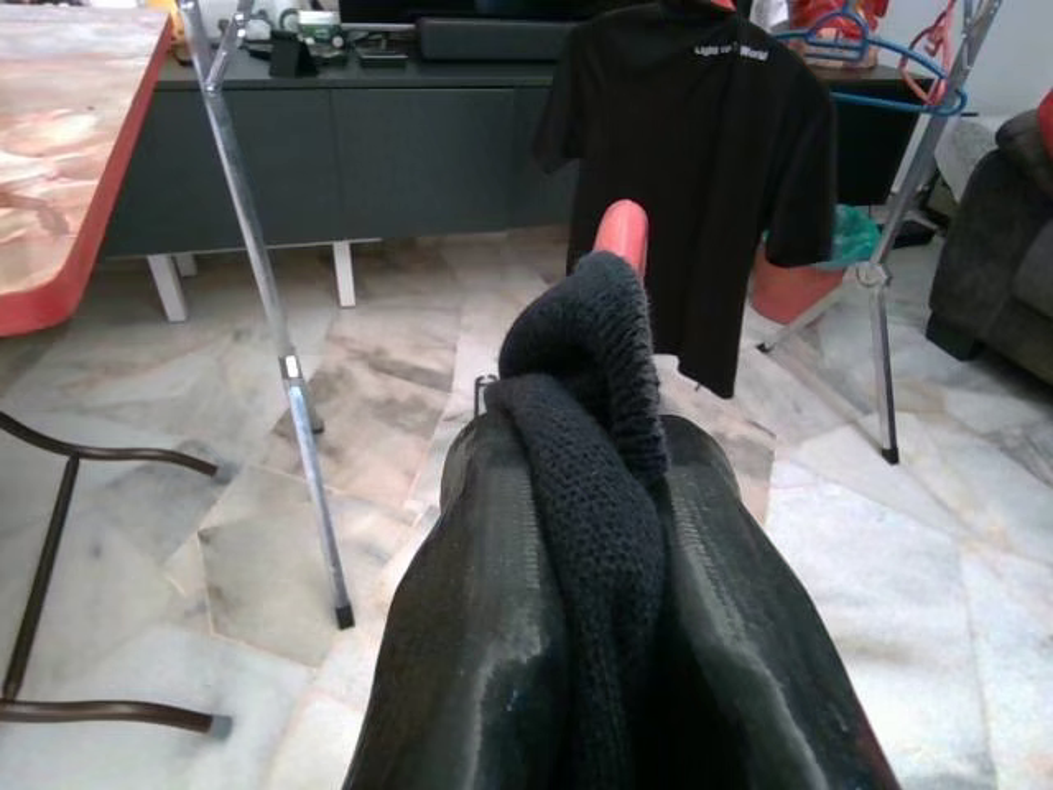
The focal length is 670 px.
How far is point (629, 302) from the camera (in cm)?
7.2
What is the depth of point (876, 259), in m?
1.257
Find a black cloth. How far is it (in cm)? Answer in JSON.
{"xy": [576, 387], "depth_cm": 8.1}
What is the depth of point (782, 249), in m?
0.978
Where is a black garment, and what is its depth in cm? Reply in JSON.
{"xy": [688, 116], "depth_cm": 92.9}
